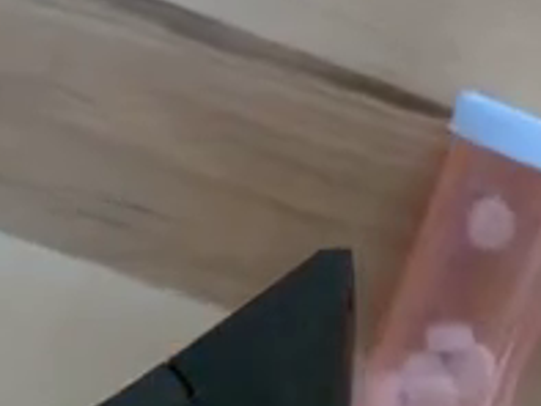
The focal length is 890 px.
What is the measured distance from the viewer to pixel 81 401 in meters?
0.158

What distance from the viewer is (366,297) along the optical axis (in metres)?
0.152

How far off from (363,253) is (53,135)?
0.054 meters

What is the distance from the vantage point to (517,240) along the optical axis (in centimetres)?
14.5

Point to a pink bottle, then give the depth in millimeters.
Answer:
(473,319), 147 millimeters

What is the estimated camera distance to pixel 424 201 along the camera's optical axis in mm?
149

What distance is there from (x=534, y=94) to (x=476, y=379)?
0.049 meters

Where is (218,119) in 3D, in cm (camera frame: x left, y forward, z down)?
(0.8, 15.0, -1.4)

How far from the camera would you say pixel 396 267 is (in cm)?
15.1

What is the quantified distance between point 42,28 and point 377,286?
0.069m

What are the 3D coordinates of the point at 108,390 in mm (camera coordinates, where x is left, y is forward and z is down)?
(25, 158, 31)

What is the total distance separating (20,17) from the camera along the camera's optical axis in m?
0.152

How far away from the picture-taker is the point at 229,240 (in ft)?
0.501

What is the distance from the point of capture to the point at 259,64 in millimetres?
149

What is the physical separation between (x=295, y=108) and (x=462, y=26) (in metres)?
0.031
